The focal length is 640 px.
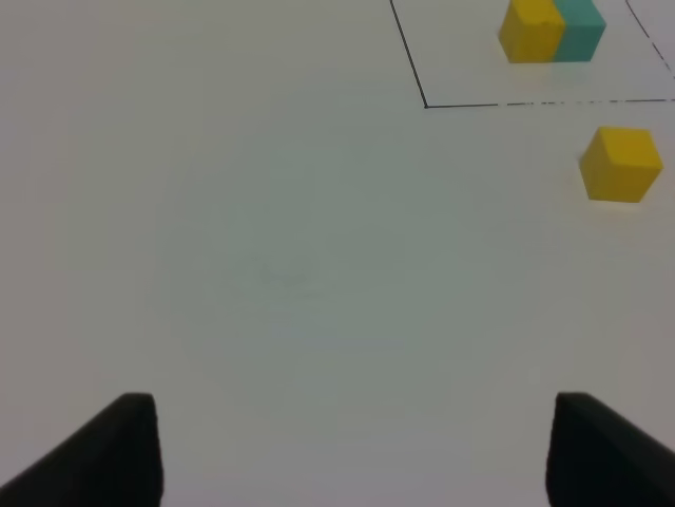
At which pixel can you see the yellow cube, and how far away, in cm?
(620, 164), 46.7 cm

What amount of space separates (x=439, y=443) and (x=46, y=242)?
0.940ft

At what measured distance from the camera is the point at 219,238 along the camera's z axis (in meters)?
0.446

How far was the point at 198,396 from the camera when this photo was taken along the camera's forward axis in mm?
374

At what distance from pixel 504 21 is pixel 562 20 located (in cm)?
5.5

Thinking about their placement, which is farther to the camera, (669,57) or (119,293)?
(669,57)

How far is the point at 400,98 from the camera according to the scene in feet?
1.809

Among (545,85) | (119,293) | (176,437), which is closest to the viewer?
(176,437)

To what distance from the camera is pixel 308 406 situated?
37.5cm

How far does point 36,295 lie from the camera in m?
0.410

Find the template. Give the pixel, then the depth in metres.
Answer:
(464, 100), 0.555 metres

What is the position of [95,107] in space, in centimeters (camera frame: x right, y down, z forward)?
(-19.4, -11.4, 52.0)

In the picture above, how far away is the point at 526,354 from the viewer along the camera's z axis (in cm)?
40.5

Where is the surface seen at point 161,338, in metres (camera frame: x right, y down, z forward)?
(-0.107, 0.054, 0.396)

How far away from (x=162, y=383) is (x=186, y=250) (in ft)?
0.323

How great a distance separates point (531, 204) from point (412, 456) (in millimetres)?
220

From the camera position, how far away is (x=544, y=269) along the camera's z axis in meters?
0.447

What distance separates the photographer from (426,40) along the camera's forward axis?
60.3cm

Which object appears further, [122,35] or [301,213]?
[122,35]
